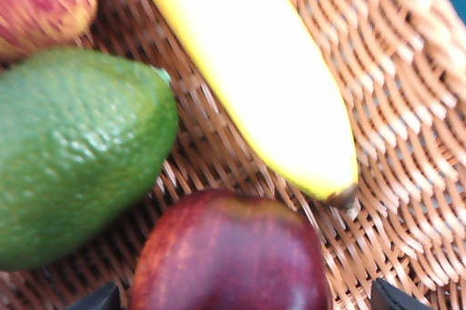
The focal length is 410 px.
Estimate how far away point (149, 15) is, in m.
0.168
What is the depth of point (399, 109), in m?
0.142
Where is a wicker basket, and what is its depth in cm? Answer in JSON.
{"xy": [440, 184], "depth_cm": 14.1}
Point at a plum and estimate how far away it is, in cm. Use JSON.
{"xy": [231, 297], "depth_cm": 10.8}
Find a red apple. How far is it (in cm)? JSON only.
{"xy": [13, 6], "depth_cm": 11.9}
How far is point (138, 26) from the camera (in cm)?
16.9
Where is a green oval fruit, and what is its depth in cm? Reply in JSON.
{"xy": [49, 156], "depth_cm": 11.3}
